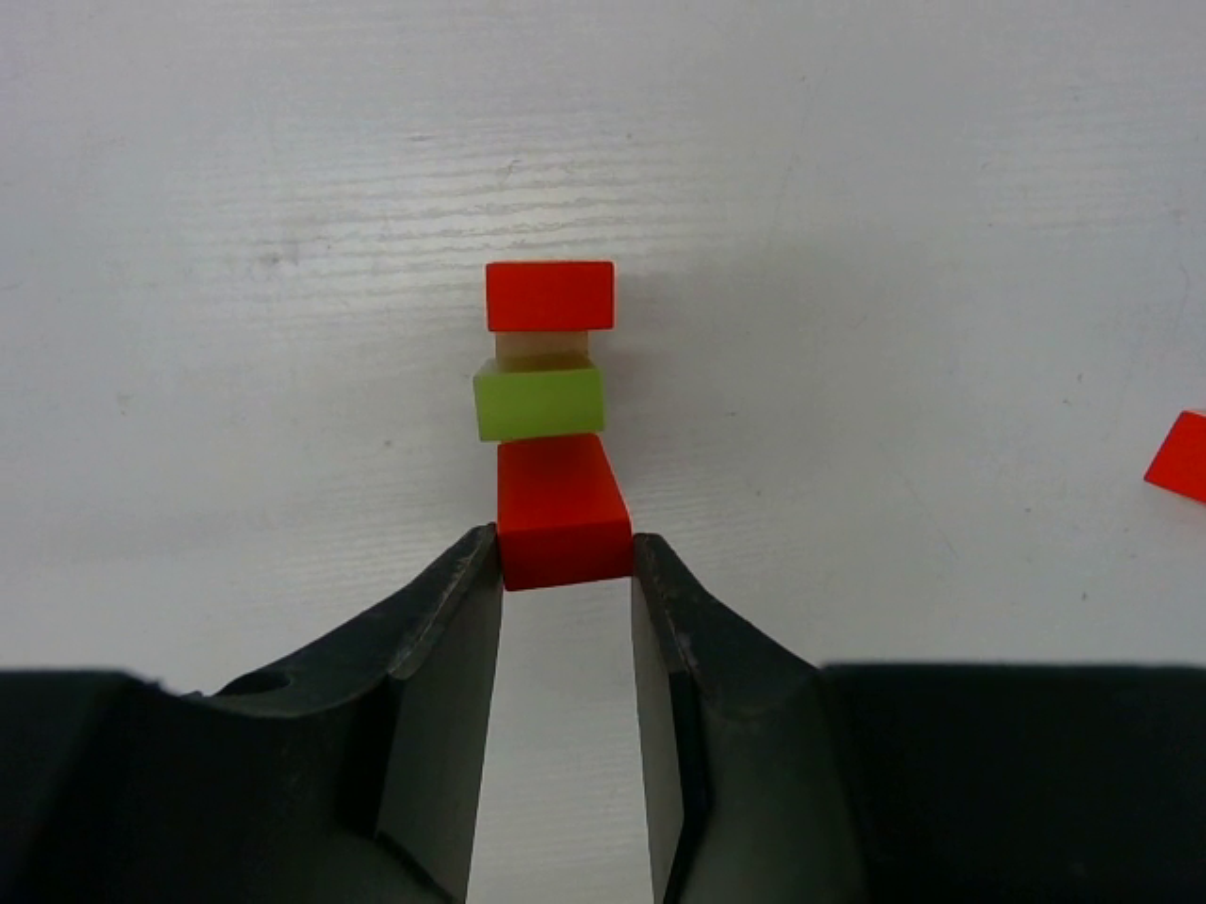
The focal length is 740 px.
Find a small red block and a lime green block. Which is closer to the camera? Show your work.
Small red block: at (1178, 469), depth ≈ 22.9 cm
Lime green block: at (530, 396), depth ≈ 14.1 cm
Compare the depths: 14.1 < 22.9
Closer: lime green block
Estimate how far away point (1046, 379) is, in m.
0.225
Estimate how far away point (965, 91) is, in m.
0.204
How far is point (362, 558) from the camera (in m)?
0.225
